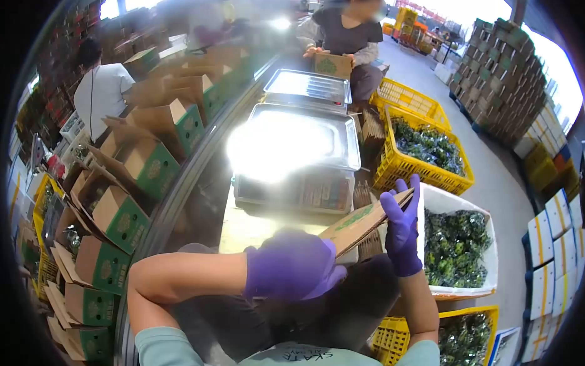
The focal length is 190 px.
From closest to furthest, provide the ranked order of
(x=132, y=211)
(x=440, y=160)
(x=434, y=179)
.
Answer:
(x=132, y=211) < (x=434, y=179) < (x=440, y=160)

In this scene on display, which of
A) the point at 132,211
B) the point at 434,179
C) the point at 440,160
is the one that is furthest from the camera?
the point at 440,160

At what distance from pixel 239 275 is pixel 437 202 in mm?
872

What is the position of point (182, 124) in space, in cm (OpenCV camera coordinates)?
(-31.3, -16.6, 46.3)

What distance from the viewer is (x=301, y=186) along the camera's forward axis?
501mm

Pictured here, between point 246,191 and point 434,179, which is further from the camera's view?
point 434,179

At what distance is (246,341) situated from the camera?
38.3cm

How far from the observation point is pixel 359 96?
3.447ft

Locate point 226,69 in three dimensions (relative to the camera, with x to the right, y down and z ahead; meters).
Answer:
(-0.270, -0.456, 0.644)

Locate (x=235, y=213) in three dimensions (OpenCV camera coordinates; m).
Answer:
(-0.154, 0.080, 0.499)

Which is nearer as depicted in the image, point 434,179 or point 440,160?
point 434,179

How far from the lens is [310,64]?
88.3 cm

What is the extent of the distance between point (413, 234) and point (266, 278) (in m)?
0.231

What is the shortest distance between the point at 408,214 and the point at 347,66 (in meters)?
0.912

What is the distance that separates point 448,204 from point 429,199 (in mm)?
128

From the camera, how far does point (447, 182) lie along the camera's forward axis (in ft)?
2.500

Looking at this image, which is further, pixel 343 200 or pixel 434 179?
pixel 434 179

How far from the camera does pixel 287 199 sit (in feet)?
1.639

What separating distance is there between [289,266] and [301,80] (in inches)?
29.92

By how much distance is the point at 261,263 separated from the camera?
0.173 m

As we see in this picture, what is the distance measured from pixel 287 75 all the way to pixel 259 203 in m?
0.581

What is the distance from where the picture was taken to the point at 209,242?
2.583 feet

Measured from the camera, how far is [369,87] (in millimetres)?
983
